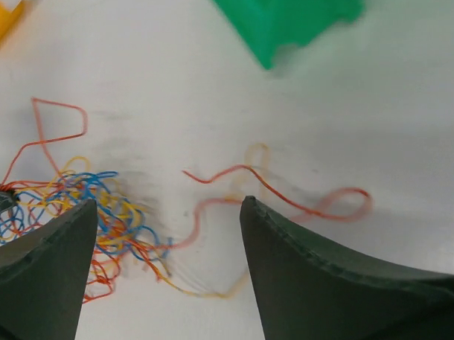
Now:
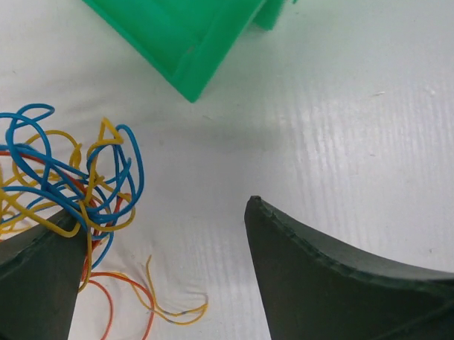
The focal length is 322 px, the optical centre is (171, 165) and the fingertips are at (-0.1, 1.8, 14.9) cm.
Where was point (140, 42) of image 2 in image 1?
[232, 19]
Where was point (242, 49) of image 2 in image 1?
[326, 39]
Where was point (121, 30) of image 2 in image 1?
[225, 13]
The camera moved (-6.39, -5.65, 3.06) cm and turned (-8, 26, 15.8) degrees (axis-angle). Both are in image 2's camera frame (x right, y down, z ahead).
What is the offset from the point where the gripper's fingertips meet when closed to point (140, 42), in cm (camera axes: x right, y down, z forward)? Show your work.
Same point in image 1: (232, 19)
Lens distortion: small
Without the rotation = (232, 19) rotated by (8, -26, -15.8) degrees = (28, -40)
Parallax in x = 28 - 140 = -112 px
Pixels from centre = 28 - 171 = -143 px
Depth = (focal length * move right - pixels from centre * move ahead) / parallax = (322 * (-6.39) - (-143) * 3.06) / (-112) = (-2057.58 - (-437.58)) / (-112) = -1620 / (-112) = 14.5 cm
Right of the camera = (x - centre x) * depth / focal length = (140 - 171) * 14.5 / 322 = -1.4 cm
Down from the camera = (y - centre y) * depth / focal length = (42 - 165) * 14.5 / 322 = -5.5 cm
From the fingertips = (right, down, depth) - fingertips = (-1.4, -5.5, 14.5) - (-0.1, 1.8, 14.9) = (-1.3, -7.3, -0.4) cm
Between the fingers? no
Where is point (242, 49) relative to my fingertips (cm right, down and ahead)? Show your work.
Same point in image 1: (326, 39)
Lens distortion: small
Without the rotation = (326, 39) rotated by (8, -26, -15.8) degrees = (131, -21)
Parallax in x = 131 - 242 = -111 px
Pixels from centre = 131 - 171 = -40 px
Depth = (focal length * move right - pixels from centre * move ahead) / parallax = (322 * (-6.39) - (-40) * 3.06) / (-111) = (-2057.58 - (-122.4)) / (-111) = -1935.18 / (-111) = 17.4 cm
Right of the camera = (x - centre x) * depth / focal length = (242 - 171) * 17.4 / 322 = 3.8 cm
Down from the camera = (y - centre y) * depth / focal length = (49 - 165) * 17.4 / 322 = -6.3 cm
From the fingertips = (right, down, depth) - fingertips = (3.8, -6.3, 17.4) - (-0.1, 1.8, 14.9) = (3.9, -8.1, 2.5) cm
Between the fingers? no
